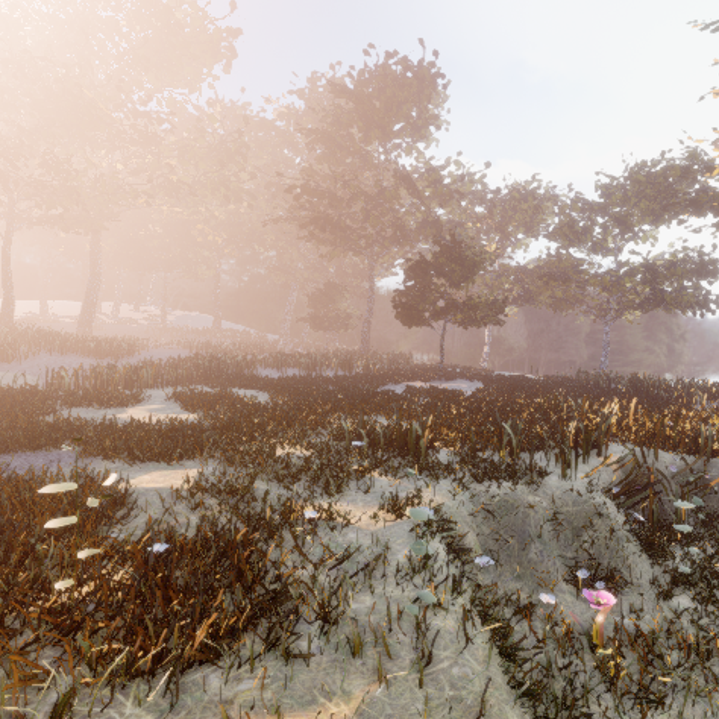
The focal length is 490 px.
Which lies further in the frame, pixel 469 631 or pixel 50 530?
pixel 50 530

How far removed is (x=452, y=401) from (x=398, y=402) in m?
2.51

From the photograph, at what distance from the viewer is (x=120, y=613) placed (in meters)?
4.64

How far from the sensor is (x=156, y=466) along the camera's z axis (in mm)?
10045

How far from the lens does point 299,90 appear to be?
55623 mm

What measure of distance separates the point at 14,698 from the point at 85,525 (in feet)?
11.5

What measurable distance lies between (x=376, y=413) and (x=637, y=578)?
9237 millimetres

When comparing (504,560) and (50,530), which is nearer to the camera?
(50,530)

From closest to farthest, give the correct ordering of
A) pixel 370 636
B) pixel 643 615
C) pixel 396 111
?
pixel 370 636, pixel 643 615, pixel 396 111

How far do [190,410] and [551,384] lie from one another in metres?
20.9

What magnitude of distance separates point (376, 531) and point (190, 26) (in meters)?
57.6

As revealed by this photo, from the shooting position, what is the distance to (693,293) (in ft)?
130

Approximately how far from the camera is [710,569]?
826 centimetres

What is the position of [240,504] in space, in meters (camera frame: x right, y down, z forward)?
(-1.80, 2.18, 7.68)

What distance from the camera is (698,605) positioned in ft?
24.5

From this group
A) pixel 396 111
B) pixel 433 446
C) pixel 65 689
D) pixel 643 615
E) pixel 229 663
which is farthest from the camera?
pixel 396 111

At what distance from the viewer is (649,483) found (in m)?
10.8

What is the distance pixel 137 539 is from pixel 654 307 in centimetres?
4211

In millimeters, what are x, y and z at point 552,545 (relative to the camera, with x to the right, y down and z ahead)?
(3299, 3114, 8328)

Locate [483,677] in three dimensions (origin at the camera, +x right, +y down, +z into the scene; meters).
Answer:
(1.05, 2.65, 4.23)

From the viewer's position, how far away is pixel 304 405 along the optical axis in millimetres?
16620

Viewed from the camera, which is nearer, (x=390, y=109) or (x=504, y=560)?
(x=504, y=560)

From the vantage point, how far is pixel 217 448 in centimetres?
1140
